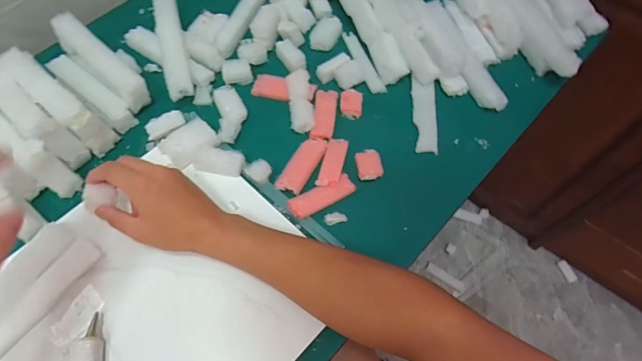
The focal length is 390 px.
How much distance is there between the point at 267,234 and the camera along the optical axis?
0.380 metres

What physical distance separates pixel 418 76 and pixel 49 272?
48.0 cm

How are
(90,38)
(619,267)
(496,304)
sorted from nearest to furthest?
(90,38)
(619,267)
(496,304)

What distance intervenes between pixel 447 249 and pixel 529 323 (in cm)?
28.2

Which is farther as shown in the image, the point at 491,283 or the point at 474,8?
the point at 491,283

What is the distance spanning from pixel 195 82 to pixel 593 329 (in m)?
1.140

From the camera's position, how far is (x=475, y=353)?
0.294 m

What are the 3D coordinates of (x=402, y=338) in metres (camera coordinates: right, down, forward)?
(0.069, 0.134, 0.330)

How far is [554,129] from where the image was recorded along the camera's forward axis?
36.40 inches

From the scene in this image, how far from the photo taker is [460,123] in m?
0.493

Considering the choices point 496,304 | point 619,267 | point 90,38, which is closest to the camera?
point 90,38

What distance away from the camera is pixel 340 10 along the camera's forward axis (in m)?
0.568

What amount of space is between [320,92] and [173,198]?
0.775 feet

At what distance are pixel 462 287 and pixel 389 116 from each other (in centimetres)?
77.9

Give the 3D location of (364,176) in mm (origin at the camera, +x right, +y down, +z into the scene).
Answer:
(51, -5, 457)

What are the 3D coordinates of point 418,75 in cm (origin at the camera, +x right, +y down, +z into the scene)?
(12.7, -13.7, 50.8)

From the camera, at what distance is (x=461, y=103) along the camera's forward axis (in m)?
0.506

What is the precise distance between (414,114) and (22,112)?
1.467 feet

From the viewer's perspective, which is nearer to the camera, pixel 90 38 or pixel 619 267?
pixel 90 38

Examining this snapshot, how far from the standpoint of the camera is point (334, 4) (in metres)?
0.574

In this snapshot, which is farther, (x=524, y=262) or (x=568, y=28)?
(x=524, y=262)

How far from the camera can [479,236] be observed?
3.819ft

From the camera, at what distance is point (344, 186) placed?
1.471ft
